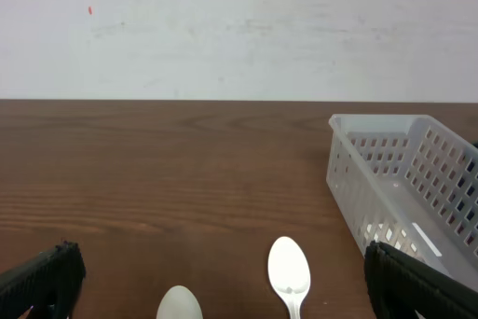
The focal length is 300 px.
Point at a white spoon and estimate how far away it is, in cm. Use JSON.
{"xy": [289, 275], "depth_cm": 26.8}
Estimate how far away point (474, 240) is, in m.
0.291
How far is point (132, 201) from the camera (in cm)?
36.0
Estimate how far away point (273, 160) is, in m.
0.439
